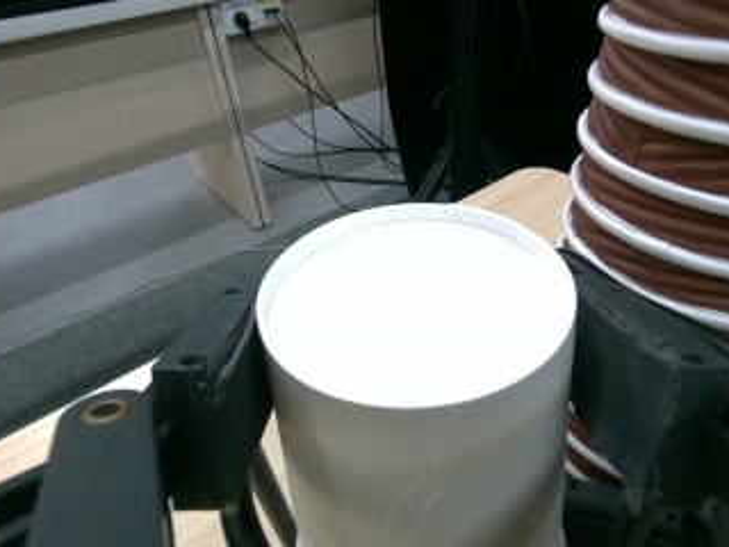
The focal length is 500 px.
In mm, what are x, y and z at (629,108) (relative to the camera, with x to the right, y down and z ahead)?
(59, -37, 107)

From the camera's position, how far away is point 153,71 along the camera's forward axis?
1.217m

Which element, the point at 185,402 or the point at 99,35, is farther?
the point at 99,35

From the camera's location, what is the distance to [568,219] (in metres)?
0.145

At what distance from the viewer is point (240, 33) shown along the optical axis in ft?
4.195

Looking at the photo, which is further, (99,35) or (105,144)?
(105,144)

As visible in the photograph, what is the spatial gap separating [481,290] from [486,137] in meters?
1.303

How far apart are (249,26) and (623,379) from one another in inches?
55.34

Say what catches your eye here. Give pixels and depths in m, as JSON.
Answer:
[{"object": "white cup", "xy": [415, 331], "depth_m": 0.082}]

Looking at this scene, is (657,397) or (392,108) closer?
(657,397)

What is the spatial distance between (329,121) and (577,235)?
1674 mm

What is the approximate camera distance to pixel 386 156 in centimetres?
180.7

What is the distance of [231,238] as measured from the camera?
5.236 ft

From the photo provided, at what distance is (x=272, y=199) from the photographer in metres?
1.767

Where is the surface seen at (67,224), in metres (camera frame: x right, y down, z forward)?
(-1.035, -0.171, 1.750)

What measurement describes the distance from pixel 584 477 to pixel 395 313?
0.405 ft

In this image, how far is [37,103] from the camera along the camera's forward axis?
1107mm

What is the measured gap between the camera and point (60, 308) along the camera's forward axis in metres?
1.393
